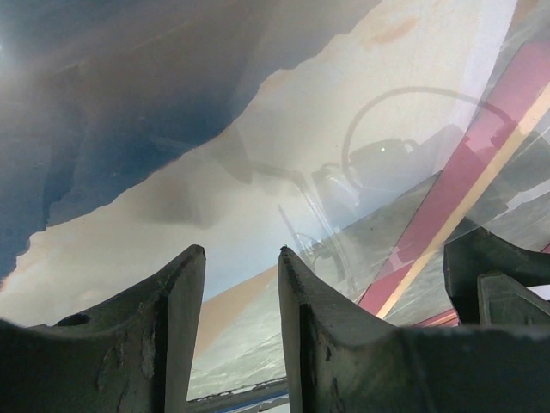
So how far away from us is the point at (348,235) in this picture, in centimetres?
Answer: ~23.4 cm
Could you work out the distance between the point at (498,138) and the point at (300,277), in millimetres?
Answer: ~139 mm
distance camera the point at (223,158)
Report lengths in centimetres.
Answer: ~13.6 cm
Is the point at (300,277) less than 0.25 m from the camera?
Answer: Yes
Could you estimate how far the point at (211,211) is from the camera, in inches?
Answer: ~6.1 in
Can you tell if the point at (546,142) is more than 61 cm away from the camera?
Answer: No
